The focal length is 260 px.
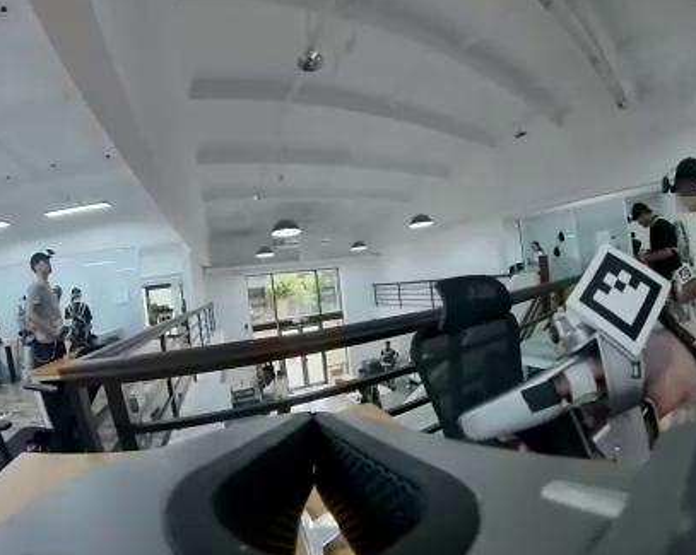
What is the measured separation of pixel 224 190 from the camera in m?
5.193

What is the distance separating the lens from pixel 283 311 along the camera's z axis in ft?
23.666

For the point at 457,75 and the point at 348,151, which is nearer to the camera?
the point at 457,75

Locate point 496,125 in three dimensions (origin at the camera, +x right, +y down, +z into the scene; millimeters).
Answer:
(3019, -3043, 4496)

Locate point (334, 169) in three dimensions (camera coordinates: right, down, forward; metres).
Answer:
(-0.265, -2.333, 5.366)

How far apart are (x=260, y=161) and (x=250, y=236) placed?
3173 millimetres

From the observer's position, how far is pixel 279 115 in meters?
3.506

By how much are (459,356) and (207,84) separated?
3.864 m

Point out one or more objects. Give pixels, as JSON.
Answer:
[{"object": "clip", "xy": [317, 543]}]

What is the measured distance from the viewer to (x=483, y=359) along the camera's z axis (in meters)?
0.854

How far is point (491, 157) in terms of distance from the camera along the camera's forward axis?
552.0cm

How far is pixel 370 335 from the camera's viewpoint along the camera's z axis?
3.291 feet

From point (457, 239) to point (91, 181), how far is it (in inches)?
333.22

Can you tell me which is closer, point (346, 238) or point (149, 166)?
point (149, 166)

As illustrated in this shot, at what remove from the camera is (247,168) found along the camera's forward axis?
460.6 cm

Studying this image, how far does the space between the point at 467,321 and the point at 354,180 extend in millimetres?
5825

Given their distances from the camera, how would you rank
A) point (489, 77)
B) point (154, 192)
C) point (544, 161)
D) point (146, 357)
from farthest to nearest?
1. point (544, 161)
2. point (489, 77)
3. point (154, 192)
4. point (146, 357)

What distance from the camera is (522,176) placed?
5.120 m
